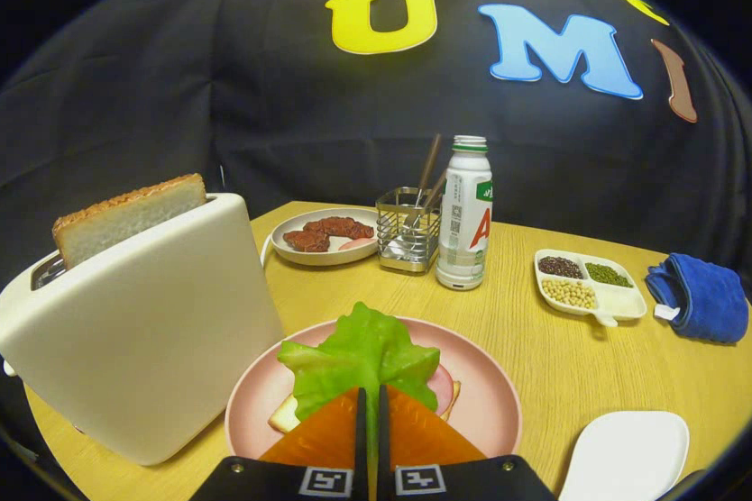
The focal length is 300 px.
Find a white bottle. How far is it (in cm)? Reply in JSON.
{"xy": [465, 217], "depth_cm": 30.9}
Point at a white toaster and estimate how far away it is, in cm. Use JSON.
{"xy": [150, 334], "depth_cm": 13.5}
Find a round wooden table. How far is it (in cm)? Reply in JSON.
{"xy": [564, 361], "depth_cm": 23.7}
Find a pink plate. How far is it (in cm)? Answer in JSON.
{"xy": [489, 388], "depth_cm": 19.9}
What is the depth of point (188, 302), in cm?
15.9
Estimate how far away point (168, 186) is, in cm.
15.0
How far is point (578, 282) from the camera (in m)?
0.325
